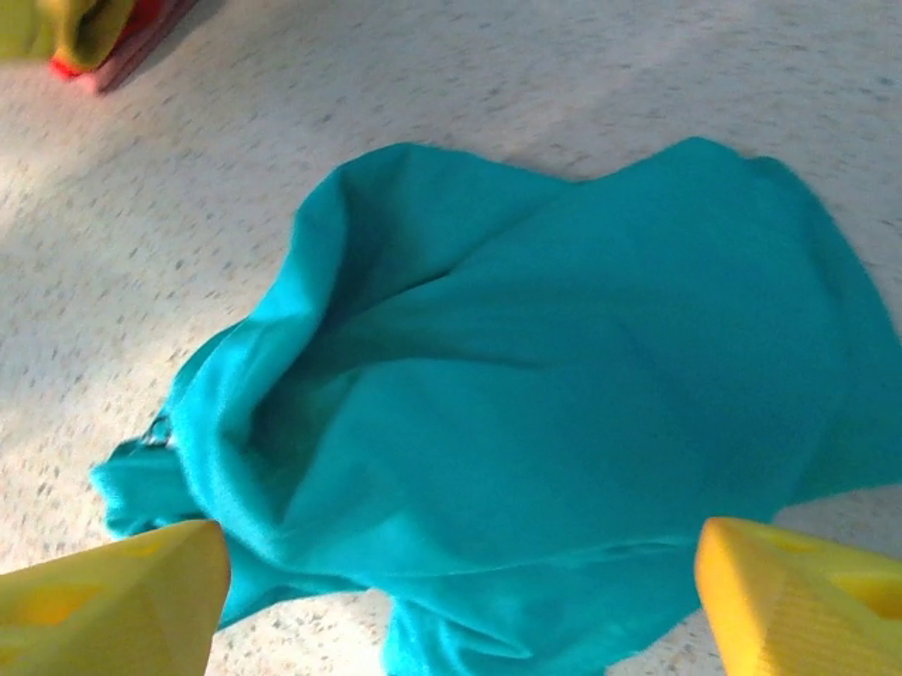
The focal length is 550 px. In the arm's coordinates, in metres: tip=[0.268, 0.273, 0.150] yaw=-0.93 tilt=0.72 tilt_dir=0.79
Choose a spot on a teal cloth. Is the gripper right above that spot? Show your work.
Teal cloth: at (564, 423)
Going straight down, the gripper lands at: (490, 523)
Offset right in the picture ≈ 0.022 m
Offset up in the picture ≈ 0.028 m
Picture right, in the arm's axes = (cos(yaw), sin(yaw)) = (cos(-0.93), sin(-0.93)) = (0.598, -0.802)
Picture up, in the arm's axes = (-sin(yaw), cos(yaw)) = (0.802, 0.598)
Move = offset right * picture right + offset up * picture up = 0.022 * (0.598, -0.802) + 0.028 * (0.802, 0.598) = (0.036, -0.001) m
Target = tip + move = (0.268, 0.273) + (0.036, -0.001) = (0.304, 0.272) m
Distance to move = sqrt(0.036^2 + (-0.001)^2) = 0.036 m
Lined up (within 0.02 m)? 0.036 >= 0.02, so no
